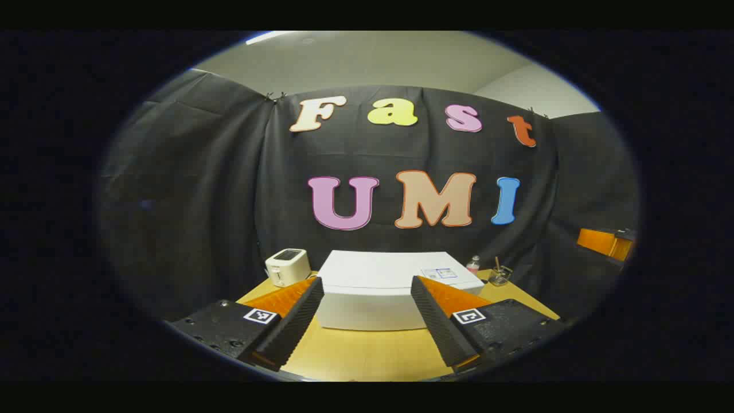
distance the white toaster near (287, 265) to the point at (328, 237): 24.3 centimetres
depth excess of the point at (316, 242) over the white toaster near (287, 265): 20.3 centimetres
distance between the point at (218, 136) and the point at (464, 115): 113.5 centimetres
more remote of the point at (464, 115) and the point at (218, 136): the point at (464, 115)
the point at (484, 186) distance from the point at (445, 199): 20.9 centimetres
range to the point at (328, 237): 77.2 centimetres
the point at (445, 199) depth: 70.6 centimetres
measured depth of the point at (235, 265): 65.7 centimetres
